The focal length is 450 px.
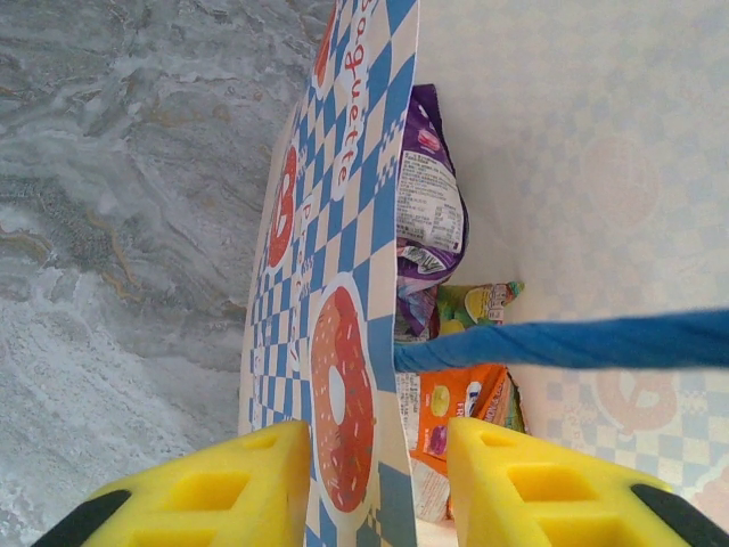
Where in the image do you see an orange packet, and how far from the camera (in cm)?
[461,405], 26.7 cm

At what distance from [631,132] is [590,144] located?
0.025 metres

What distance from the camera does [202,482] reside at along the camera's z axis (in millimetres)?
70

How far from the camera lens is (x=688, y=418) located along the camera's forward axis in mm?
227

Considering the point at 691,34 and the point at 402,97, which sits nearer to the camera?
the point at 402,97

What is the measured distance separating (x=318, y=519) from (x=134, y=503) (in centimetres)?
6.3

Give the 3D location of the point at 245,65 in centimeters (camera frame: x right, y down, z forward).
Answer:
(-10.2, -17.0, 36.3)

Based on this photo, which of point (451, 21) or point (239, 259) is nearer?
point (451, 21)

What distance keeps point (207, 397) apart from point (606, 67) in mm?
315

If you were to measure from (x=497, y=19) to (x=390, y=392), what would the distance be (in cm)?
20.7

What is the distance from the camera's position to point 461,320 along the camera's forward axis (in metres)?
0.314

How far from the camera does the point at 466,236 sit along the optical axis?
11.70 inches

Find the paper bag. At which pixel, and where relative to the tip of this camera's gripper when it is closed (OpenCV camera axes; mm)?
(330, 376), offset (-11, -10, 15)

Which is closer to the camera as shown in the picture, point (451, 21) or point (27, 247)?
point (451, 21)

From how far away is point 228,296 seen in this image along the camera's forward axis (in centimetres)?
32.5

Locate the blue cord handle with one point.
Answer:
(570, 342)

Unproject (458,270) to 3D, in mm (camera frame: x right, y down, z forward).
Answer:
(73, -3, 372)

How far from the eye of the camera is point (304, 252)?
142 millimetres

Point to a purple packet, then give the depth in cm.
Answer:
(427, 205), 28.8 cm

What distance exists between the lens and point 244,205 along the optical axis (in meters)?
0.342

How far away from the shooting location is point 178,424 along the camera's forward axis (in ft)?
0.976
